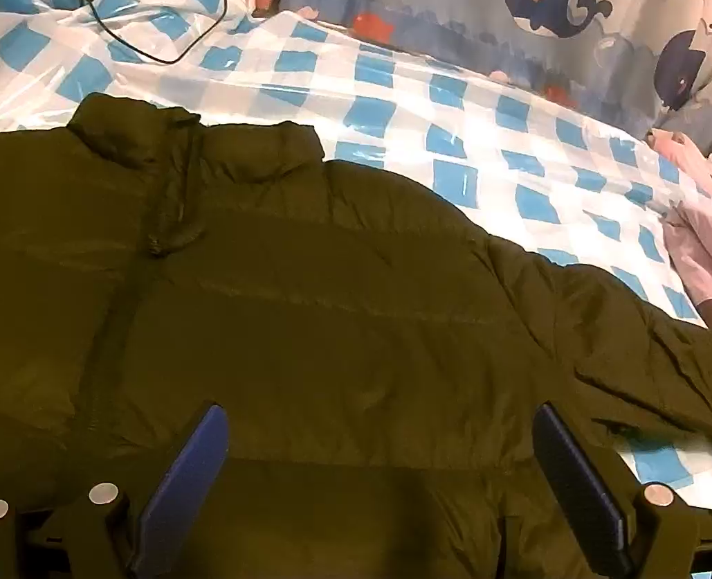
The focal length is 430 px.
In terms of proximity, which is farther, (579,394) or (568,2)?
(568,2)

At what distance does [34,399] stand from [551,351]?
271 millimetres

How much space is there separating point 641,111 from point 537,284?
826 millimetres

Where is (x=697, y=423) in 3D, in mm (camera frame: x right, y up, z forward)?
(256, -102, 235)

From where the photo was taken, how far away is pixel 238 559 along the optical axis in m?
0.116

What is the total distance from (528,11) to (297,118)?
662mm

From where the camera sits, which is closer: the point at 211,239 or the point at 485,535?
the point at 485,535

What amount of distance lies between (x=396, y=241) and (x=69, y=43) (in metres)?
0.429

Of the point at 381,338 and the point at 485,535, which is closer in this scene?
the point at 485,535

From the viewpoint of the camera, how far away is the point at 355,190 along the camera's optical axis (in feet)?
1.139

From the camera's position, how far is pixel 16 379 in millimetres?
123

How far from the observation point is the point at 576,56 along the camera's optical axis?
2.571ft

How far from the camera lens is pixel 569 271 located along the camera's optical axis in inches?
12.14

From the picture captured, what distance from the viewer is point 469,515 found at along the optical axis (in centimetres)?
15.0

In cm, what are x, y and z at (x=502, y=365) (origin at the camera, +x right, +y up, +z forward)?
(7.8, -4.1, 21.8)

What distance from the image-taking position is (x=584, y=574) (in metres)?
0.136

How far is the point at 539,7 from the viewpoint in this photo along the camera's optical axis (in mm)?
730
